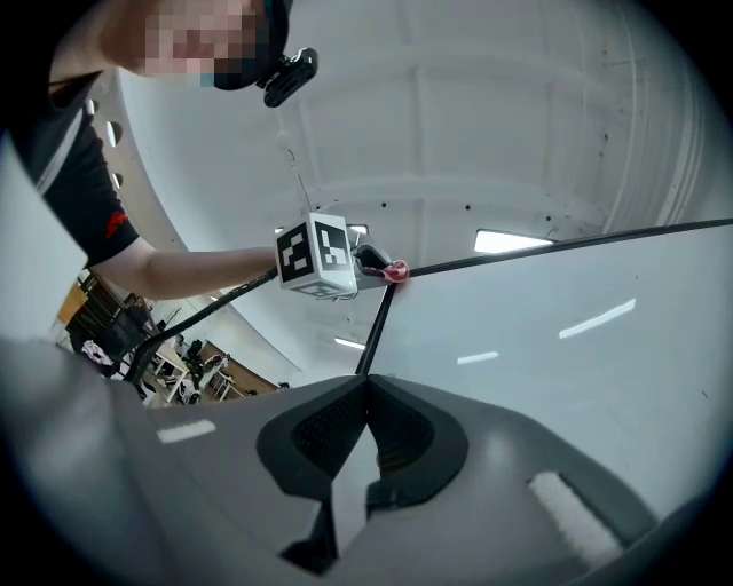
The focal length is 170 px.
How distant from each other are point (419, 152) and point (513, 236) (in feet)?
4.327

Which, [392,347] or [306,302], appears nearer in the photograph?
[392,347]

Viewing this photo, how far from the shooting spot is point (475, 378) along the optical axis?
6.19 inches

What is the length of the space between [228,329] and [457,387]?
23.663ft

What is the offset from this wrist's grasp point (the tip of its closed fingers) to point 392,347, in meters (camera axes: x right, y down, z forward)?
(0.041, 0.025, 0.137)

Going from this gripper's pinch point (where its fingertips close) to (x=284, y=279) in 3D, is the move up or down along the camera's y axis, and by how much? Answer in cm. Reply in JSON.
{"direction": "up", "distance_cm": 6.8}

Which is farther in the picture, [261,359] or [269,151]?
[261,359]

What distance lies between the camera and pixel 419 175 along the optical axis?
172.7 centimetres

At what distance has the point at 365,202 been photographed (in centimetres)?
215.3

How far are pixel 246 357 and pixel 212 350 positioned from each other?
1.560 meters

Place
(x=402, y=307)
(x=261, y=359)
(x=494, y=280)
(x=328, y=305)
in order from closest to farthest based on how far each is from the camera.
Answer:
(x=494, y=280) < (x=402, y=307) < (x=328, y=305) < (x=261, y=359)

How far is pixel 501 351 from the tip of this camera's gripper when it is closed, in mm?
163

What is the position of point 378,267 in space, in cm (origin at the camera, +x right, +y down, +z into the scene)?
(1.7, -4.7, 30.9)

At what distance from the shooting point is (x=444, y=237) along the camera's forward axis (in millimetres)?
2145

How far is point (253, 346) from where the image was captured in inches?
190.90

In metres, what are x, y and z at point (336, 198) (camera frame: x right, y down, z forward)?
(-0.457, -1.328, 2.228)

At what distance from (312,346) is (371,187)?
4.259 m

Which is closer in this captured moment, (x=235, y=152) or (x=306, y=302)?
(x=235, y=152)

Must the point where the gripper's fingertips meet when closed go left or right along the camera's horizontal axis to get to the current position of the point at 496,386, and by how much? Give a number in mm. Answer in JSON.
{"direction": "right", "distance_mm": 136}

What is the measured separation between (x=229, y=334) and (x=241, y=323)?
1.990 ft

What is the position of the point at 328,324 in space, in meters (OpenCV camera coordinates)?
(-1.068, 0.819, 4.440)

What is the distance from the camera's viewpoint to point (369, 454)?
14.3 cm

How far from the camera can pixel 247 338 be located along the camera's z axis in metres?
5.017

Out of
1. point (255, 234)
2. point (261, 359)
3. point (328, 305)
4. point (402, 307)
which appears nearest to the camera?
point (402, 307)

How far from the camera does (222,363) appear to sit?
168.01 inches

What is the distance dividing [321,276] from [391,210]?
89.46 inches

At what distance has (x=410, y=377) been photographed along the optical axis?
0.648 feet
